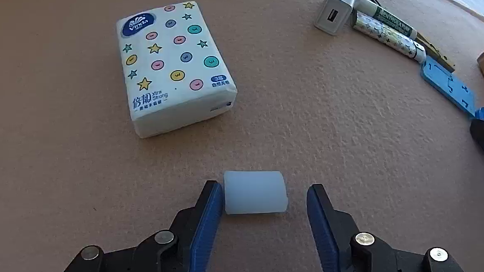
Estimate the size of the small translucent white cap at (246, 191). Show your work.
True size ≈ 3.0 cm
Opposite edges: (224, 192), (285, 190)
Size in the image = √((285 − 224)² + (192 − 190)²) = 61 px
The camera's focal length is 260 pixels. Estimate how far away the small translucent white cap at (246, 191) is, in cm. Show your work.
Distance = focal length × true size ÷ size in the image = 260 × 3.0 ÷ 61 = 12.8 cm
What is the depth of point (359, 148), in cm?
15.9
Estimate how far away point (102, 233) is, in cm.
10.4
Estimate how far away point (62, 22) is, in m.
0.152
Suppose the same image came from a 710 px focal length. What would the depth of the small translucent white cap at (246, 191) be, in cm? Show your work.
Distance = focal length × true size ÷ size in the image = 710 × 3.0 ÷ 61 = 34.9 cm
